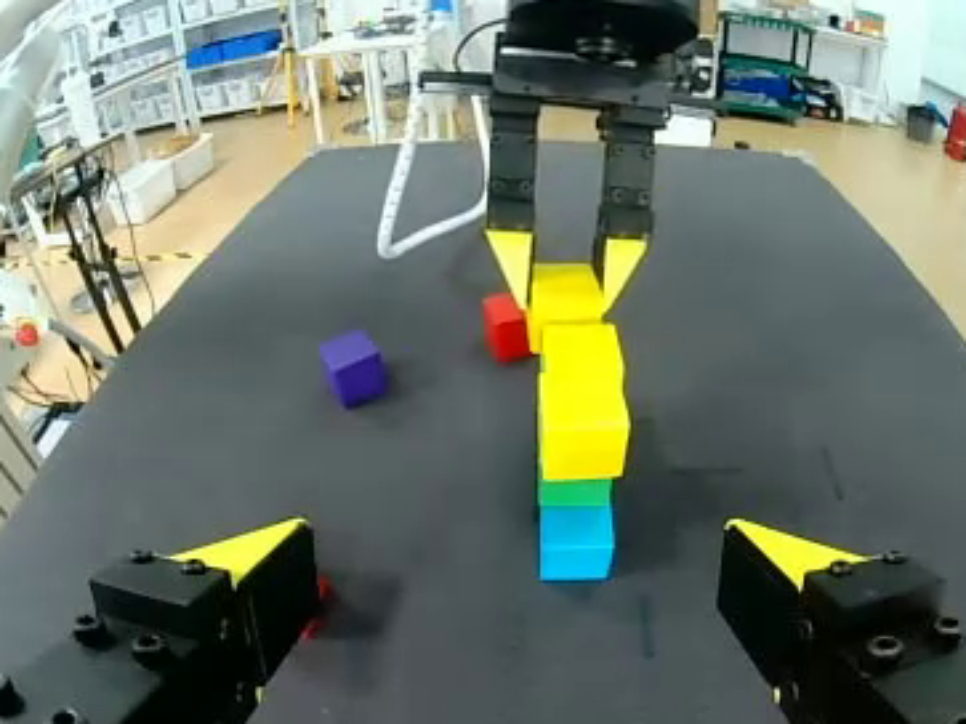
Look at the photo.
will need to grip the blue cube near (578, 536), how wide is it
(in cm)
Something like 3.0 centimetres.

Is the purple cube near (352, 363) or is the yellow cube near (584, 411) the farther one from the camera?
My answer is the purple cube.

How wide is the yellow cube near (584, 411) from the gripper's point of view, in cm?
About 3.0 centimetres, judging by the image.

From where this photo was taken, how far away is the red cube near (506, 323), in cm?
Depth: 34.4 centimetres.

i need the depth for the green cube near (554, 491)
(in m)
Maybe 0.226 metres.

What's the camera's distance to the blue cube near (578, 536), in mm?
Estimated at 222 millimetres.

